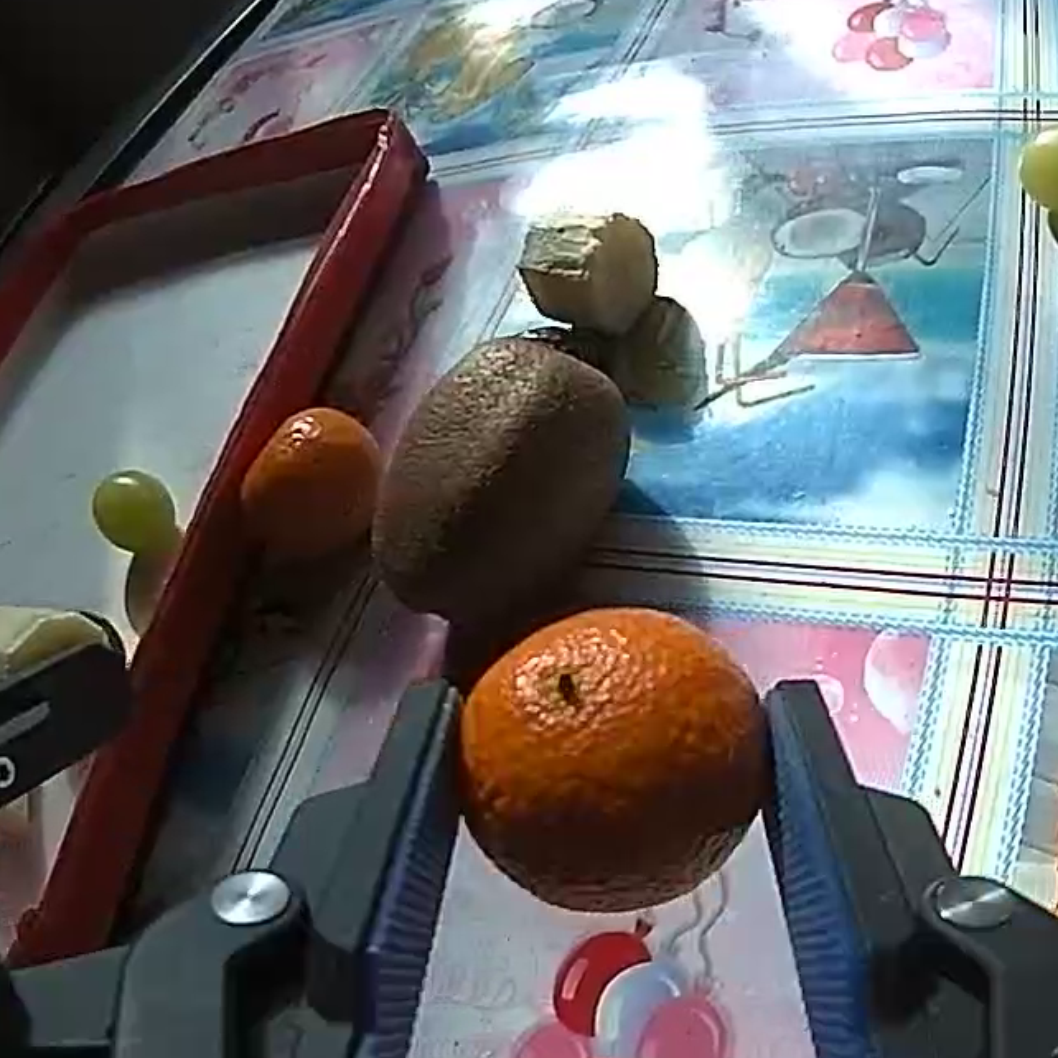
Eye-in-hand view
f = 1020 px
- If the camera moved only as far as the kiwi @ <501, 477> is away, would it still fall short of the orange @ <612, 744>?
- No
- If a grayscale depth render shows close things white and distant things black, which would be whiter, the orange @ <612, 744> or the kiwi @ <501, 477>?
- The orange
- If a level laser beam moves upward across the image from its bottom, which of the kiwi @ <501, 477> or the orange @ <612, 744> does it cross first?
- The orange
